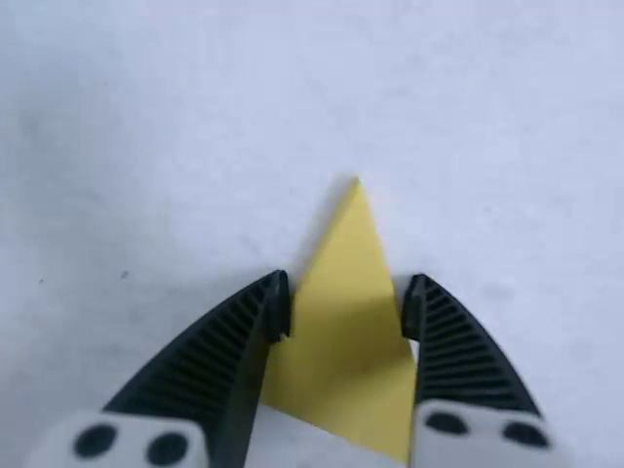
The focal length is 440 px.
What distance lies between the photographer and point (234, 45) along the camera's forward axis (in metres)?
0.107

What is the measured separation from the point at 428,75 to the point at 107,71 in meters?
0.080

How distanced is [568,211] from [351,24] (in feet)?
0.240

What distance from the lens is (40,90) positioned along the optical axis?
11.2 centimetres

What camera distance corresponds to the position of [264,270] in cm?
12.6

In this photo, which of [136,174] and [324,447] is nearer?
[136,174]

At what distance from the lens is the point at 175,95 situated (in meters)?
0.112

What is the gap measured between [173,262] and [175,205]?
0.017 meters

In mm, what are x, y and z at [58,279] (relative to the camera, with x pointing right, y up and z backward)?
(-77, -13, -129)

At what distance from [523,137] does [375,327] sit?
0.064 metres

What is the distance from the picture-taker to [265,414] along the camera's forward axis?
0.459 ft

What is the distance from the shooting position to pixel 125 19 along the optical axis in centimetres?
10.7

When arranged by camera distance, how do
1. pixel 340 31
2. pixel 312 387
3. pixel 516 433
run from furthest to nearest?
pixel 312 387 > pixel 340 31 > pixel 516 433

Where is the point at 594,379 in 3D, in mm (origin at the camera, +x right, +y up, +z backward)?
(80, -43, -130)

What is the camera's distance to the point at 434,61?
0.349 ft

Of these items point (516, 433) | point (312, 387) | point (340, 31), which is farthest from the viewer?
point (312, 387)

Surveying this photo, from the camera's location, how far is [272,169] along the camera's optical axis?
117 mm

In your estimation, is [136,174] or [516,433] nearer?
[516,433]

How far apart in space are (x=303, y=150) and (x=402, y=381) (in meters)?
0.074

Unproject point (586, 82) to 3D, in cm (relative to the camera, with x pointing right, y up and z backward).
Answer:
(6.2, 3.6, -10.4)

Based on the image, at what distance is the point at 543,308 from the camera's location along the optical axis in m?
0.125

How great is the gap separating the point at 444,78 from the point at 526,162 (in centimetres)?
3.0

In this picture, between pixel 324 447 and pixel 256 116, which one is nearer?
pixel 256 116
